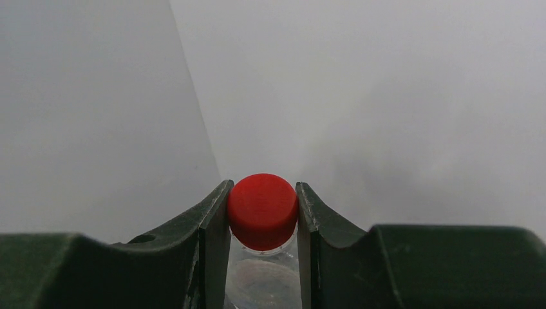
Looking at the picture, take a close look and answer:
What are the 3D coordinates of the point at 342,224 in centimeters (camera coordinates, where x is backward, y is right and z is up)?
(-8.7, 2.0, -2.2)

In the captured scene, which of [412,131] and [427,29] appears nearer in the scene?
[427,29]

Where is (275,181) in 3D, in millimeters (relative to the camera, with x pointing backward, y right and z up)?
(-124, -1, -12)

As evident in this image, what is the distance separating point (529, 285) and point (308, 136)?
9.44 inches

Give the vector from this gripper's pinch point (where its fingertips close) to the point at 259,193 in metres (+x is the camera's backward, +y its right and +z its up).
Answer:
(0.029, -0.002, 0.001)

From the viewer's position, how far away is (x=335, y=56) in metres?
0.203

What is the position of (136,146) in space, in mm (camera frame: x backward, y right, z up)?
(-370, -188, 9)

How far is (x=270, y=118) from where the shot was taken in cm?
29.7

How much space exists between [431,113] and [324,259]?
14.8cm

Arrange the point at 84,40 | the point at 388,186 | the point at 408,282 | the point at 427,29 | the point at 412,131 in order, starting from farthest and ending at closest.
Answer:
1. the point at 84,40
2. the point at 388,186
3. the point at 412,131
4. the point at 427,29
5. the point at 408,282

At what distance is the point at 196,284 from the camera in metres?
0.076

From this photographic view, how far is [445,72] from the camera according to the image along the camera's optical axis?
156 millimetres

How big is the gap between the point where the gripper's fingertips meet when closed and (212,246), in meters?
0.060

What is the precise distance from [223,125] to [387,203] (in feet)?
0.779

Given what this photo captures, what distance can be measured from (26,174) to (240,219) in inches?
12.45

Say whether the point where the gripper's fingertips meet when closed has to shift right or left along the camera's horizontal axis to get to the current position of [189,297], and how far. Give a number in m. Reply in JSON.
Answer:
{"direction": "left", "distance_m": 0.017}

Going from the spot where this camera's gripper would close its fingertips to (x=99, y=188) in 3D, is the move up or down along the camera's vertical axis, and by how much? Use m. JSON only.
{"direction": "down", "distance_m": 0.027}

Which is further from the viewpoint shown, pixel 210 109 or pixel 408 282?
pixel 210 109

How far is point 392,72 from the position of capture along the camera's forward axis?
0.178 m

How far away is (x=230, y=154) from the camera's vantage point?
410mm

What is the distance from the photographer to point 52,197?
1.052ft

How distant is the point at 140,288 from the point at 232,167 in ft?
1.231

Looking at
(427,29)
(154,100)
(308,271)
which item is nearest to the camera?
(308,271)

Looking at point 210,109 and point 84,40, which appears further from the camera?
point 210,109

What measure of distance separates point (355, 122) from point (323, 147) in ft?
0.155

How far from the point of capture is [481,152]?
16.2cm

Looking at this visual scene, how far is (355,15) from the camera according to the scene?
0.178m
